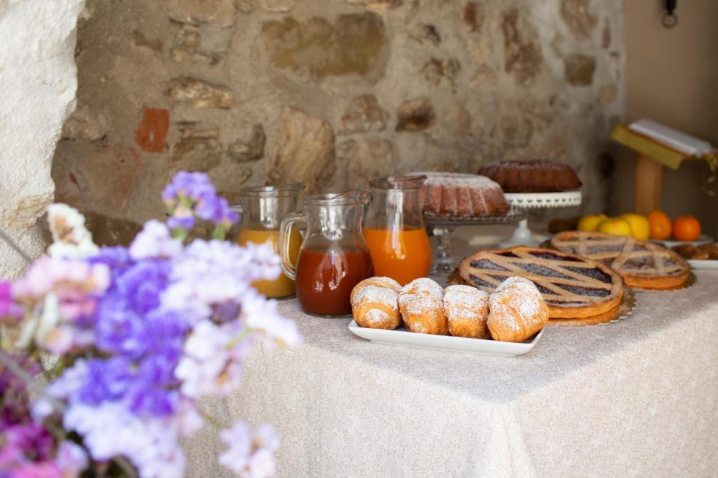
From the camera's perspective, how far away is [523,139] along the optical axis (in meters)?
2.19

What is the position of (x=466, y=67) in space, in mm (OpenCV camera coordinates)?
(333, -528, 1946)

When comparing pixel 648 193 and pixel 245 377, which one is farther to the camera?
pixel 648 193

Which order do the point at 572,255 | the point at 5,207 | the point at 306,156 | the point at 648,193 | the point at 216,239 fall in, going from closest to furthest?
the point at 216,239
the point at 5,207
the point at 572,255
the point at 306,156
the point at 648,193

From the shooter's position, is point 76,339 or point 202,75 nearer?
point 76,339

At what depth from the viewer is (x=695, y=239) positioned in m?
1.57

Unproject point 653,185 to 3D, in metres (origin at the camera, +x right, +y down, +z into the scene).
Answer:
(1.08, -0.19, 2.32)

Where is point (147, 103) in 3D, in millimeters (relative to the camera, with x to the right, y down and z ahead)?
(-423, -271, 1265)

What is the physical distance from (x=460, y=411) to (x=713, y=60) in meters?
2.26

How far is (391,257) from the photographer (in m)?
1.05

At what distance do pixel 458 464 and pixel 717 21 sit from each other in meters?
2.33

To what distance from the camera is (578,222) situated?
5.94 feet

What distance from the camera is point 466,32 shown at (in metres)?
1.93

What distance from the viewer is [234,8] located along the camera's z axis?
4.51 ft

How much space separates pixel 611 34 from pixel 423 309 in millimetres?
2160

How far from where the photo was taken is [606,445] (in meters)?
0.81

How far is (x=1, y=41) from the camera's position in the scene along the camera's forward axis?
2.46ft

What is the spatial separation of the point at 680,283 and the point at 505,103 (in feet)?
3.58

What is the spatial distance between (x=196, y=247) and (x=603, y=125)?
2.48 meters

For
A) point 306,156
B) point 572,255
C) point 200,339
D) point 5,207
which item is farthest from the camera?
point 306,156

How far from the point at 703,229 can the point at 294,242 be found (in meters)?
2.02

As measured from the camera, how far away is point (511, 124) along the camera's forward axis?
7.00 feet

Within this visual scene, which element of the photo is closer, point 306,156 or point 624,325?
point 624,325
